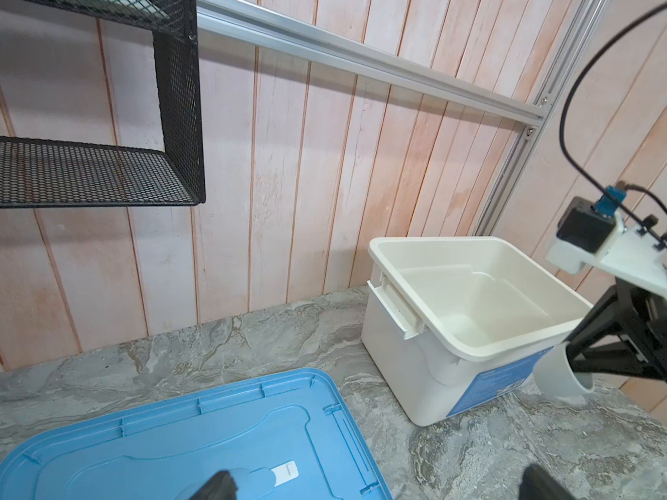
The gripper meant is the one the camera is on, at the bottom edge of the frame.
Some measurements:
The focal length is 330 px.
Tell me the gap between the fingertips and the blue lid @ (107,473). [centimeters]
approx. 36.8 cm

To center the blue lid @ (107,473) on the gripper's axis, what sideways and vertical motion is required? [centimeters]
left: 26.5 cm, then down: 20.0 cm

